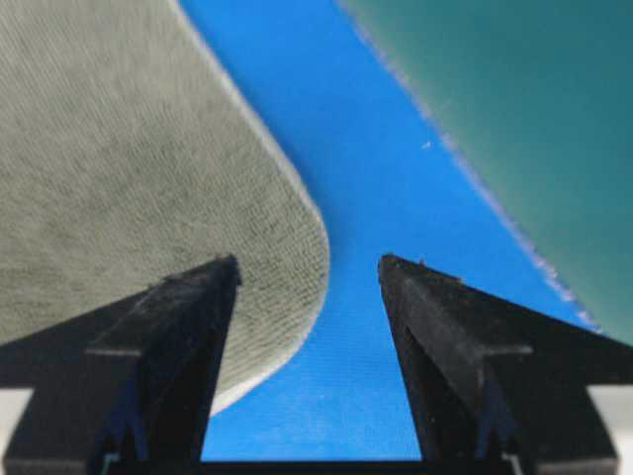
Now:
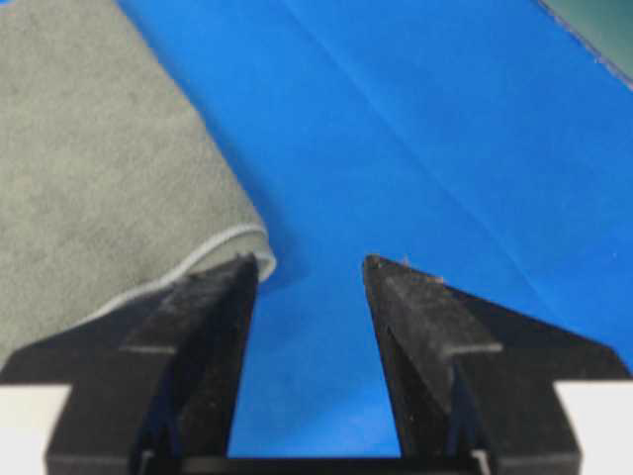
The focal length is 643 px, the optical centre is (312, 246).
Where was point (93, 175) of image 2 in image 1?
out of view
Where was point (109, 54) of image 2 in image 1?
out of view
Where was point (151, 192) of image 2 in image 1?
out of view
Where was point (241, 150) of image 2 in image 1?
out of view
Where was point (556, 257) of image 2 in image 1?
out of view
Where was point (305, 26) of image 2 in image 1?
out of view
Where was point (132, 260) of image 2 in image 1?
out of view
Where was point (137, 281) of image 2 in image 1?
out of view
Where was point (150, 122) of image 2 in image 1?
out of view
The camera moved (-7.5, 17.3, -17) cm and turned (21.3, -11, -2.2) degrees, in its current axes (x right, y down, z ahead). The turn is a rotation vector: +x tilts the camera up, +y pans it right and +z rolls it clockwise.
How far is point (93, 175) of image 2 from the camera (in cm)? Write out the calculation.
Same point in image 1: out of view, so can't triangulate
Depth by eye ≈ 37.0 cm
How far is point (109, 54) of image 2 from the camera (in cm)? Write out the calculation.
Same point in image 1: out of view, so can't triangulate
Depth by eye ≈ 40.6 cm
